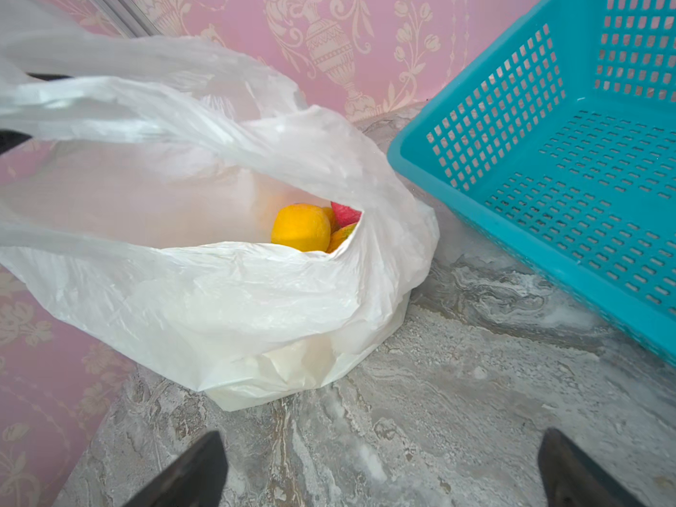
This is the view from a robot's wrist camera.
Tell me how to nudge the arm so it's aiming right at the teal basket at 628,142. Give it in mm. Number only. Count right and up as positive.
(245, 43)
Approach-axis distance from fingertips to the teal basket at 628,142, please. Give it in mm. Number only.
265
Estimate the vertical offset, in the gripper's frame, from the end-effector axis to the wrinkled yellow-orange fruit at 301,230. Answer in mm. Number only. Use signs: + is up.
-32
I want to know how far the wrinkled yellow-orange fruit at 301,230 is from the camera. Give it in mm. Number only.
324
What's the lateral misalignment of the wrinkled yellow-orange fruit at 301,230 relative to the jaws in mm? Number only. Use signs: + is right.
-74
